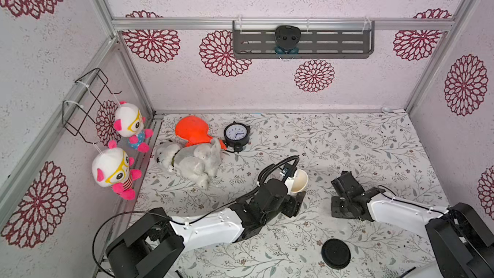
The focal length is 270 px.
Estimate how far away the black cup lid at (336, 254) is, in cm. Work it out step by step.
Physical span ~ 9.5 cm
Edges: (320, 254), (351, 254)
Span in pixels = 351 - 320 = 31 px
Depth = focal length * physical span / span in pixels = 270 * 9.5 / 31 = 82.7 cm
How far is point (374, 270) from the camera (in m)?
0.819
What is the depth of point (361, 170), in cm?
104.4
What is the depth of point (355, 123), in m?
1.201
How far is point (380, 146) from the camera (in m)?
1.120
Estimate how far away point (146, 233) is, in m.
0.461
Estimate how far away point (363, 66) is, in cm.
111.4
